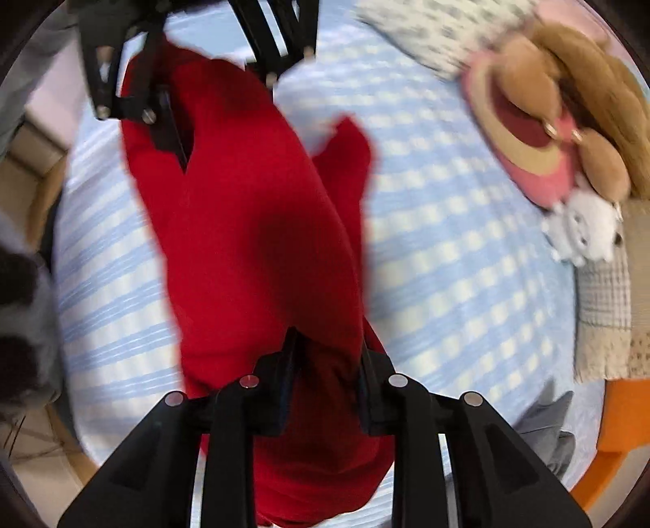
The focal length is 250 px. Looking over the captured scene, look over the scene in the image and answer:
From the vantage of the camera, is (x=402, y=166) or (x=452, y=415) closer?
(x=452, y=415)

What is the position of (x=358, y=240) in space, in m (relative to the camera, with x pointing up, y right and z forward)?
(0.037, 0.038, 0.292)

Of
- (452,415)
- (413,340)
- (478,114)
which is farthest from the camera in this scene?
(478,114)

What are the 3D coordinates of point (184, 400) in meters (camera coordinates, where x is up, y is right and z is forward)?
(-0.040, -0.044, 0.062)

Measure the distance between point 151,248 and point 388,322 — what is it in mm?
314

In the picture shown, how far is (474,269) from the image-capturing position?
309 mm

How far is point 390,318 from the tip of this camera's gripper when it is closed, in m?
0.168

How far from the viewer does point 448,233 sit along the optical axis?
0.310 meters

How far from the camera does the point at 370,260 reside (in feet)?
0.960

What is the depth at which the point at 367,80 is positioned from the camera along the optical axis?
358mm

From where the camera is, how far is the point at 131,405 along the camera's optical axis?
0.231 m

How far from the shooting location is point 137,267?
26.8 cm

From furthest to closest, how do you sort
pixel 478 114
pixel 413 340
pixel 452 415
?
pixel 478 114
pixel 413 340
pixel 452 415

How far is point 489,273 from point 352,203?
0.221 metres

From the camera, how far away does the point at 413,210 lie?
0.312 metres

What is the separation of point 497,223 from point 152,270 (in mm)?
501

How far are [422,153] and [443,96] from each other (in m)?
0.194

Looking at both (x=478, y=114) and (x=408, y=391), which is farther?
(x=478, y=114)

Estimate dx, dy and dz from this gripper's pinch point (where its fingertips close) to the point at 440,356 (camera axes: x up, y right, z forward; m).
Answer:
(-0.067, 0.140, 0.146)

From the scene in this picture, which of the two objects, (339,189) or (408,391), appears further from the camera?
(339,189)

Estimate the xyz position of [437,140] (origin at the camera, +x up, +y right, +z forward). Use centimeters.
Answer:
(21.4, 18.2, 34.3)

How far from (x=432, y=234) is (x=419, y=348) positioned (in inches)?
5.72

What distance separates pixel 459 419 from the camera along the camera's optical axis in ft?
0.192

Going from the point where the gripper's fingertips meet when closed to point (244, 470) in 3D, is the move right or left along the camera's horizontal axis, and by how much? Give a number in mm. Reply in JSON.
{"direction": "left", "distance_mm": 19}

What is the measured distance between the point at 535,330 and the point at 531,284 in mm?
77

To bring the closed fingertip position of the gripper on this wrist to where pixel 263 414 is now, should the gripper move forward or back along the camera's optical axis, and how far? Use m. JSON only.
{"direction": "back", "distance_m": 0.063}

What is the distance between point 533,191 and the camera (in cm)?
32.0
